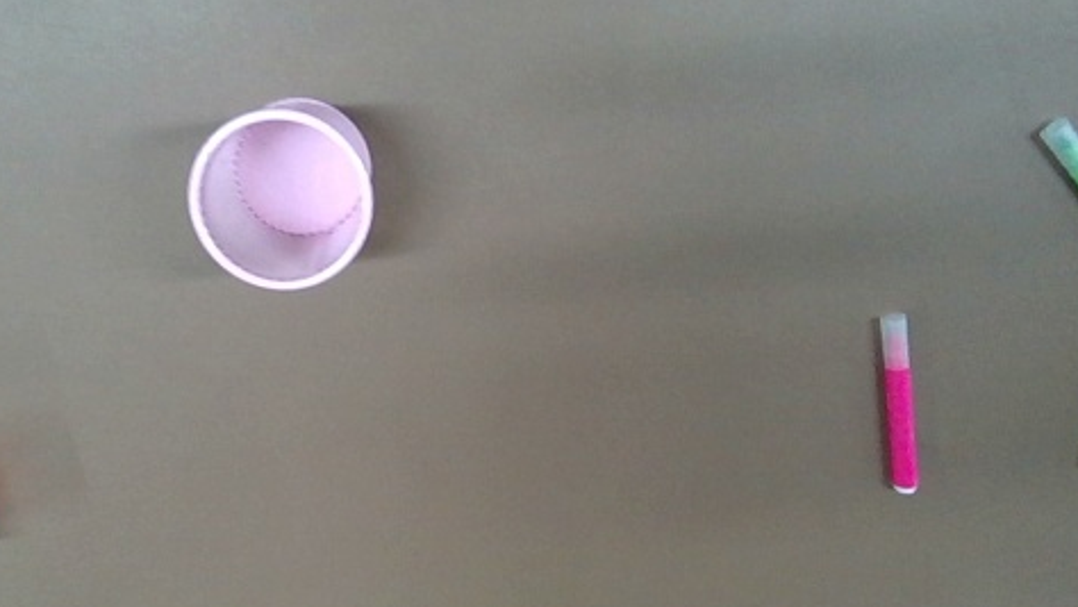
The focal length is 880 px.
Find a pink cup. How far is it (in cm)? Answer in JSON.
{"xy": [283, 173], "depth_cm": 51.9}
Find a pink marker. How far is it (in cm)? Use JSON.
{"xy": [894, 326], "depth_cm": 56.4}
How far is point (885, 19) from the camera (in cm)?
50.0
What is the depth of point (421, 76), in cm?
50.7
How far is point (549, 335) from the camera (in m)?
0.566
